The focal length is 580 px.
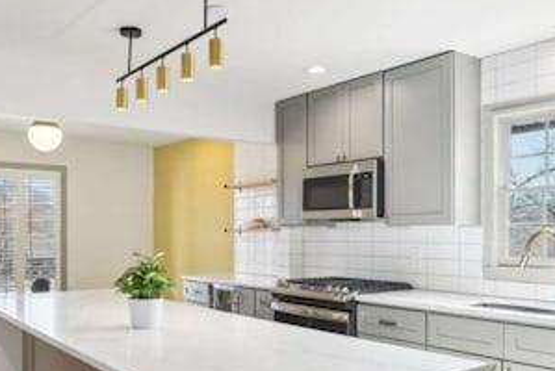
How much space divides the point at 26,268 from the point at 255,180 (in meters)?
2.60

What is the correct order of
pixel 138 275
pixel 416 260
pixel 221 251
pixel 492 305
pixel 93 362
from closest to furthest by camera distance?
pixel 93 362 < pixel 138 275 < pixel 492 305 < pixel 416 260 < pixel 221 251

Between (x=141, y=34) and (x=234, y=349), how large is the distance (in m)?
1.94

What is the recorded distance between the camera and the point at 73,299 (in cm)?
327

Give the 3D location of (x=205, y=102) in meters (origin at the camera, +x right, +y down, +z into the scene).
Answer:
(-0.56, -0.62, 4.46)

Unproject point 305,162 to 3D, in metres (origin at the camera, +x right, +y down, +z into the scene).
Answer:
(0.21, -0.17, 4.58)

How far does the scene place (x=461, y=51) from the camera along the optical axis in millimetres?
3616

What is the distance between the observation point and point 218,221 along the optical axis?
5849mm

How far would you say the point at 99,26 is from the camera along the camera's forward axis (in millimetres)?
3129

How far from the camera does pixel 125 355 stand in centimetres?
189

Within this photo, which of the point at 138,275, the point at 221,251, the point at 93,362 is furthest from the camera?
the point at 221,251

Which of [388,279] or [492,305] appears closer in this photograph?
[492,305]

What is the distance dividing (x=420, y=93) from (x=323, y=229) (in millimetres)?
1450

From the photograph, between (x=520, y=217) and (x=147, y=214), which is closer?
(x=520, y=217)

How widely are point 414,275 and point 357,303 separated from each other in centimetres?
66

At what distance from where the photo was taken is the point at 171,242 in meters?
6.48

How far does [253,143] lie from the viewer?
16.4ft

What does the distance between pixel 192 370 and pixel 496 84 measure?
276 cm

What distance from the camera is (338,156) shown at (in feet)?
14.1

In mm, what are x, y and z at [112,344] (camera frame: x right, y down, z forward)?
(-605, 581, 2065)

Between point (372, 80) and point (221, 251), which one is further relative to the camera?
point (221, 251)

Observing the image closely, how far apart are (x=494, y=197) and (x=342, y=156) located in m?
1.09

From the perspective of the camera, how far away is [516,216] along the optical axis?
361cm
